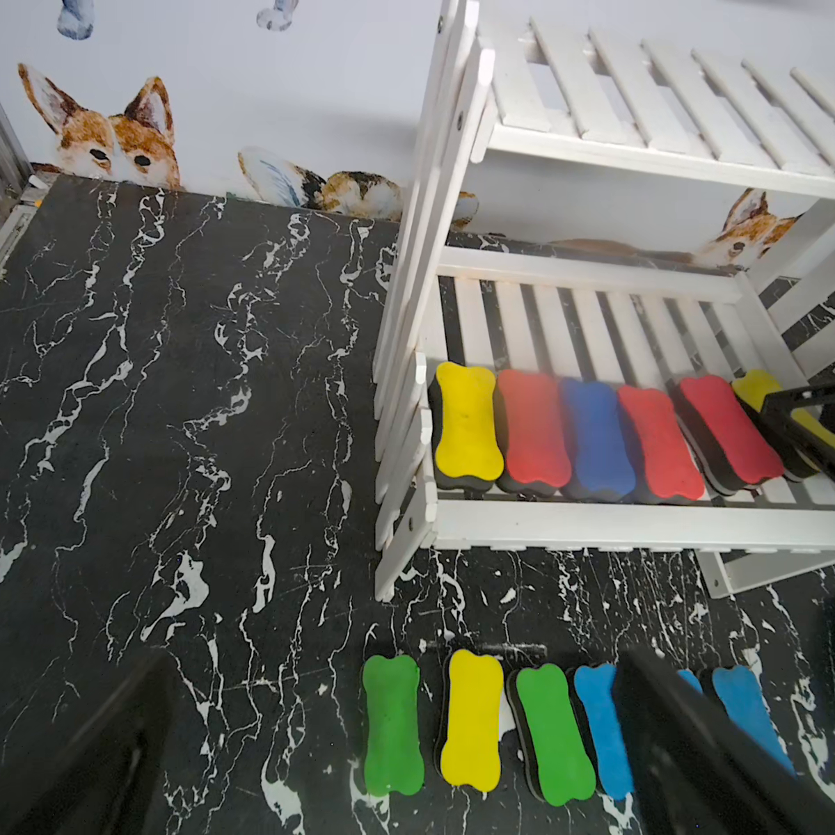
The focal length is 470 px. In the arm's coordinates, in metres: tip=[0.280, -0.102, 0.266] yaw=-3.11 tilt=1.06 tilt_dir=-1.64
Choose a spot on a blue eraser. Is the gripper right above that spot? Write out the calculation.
Blue eraser: pixel (603, 479)
Spot straight below the gripper: (327, 718)
Error right in the image ≈ 0.133 m
Error up in the image ≈ 0.098 m
Image right, in the arm's axes = (cos(yaw), sin(yaw)) = (cos(-3.11), sin(-3.11)) = (-1.000, -0.032)
Image up, in the arm's axes = (-sin(yaw), cos(yaw)) = (0.032, -1.000)
Move = error right × image right + error up × image up = 0.133 × (-1.000, -0.032) + 0.098 × (0.032, -1.000) = (-0.130, -0.102) m
New position = tip + move = (0.280, -0.102) + (-0.130, -0.102) = (0.150, -0.204) m
Length of the move = √((-0.130)² + (-0.102)²) = 0.165 m
Lined up (within 0.02 m)? 0.165 ≥ 0.02, so no
